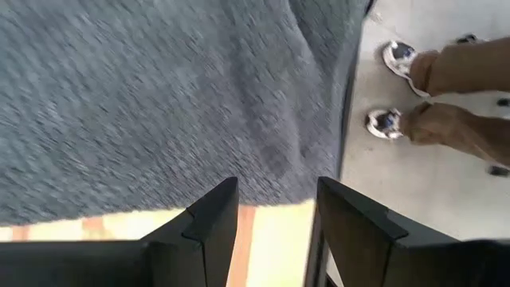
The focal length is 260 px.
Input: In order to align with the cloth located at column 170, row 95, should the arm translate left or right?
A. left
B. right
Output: A.
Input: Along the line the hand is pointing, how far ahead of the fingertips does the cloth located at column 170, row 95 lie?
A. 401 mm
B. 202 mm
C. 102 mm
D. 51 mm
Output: C.
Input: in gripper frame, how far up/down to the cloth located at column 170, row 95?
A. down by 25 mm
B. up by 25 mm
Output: B.
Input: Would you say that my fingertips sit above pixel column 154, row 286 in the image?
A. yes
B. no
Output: A.
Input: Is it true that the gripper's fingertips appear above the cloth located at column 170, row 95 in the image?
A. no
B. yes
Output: A.
